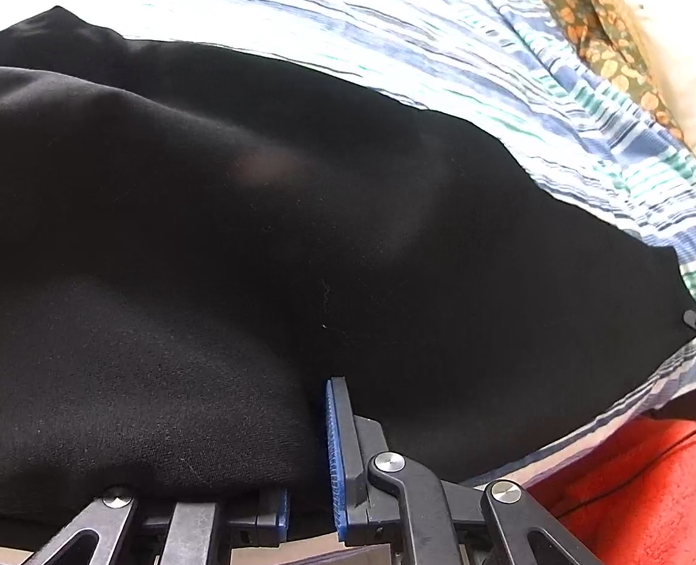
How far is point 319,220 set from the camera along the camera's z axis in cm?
15.1

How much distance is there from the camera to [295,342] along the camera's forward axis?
13.8 centimetres

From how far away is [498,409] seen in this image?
172 mm

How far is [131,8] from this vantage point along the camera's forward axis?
18.9 cm

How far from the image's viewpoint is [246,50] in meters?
0.21

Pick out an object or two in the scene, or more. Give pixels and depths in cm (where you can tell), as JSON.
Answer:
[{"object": "black pants", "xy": [165, 231], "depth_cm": 12.3}, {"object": "orange rug", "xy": [635, 488]}]

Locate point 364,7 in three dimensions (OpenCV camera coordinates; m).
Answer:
(0.029, -0.319, 0.353)

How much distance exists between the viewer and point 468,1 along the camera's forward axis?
64.0 centimetres

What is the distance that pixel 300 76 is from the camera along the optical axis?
0.589ft

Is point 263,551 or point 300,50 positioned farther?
point 300,50

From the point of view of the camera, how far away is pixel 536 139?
36.8 cm

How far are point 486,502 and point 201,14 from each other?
32.4 cm

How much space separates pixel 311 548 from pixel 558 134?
54.0 cm

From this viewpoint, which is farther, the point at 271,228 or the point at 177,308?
the point at 271,228

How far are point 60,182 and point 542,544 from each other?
17.0 cm

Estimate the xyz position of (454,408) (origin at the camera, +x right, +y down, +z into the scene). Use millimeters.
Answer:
(50, 57, 161)

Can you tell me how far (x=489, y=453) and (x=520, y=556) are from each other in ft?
0.41

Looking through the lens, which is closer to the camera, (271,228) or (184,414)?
(184,414)
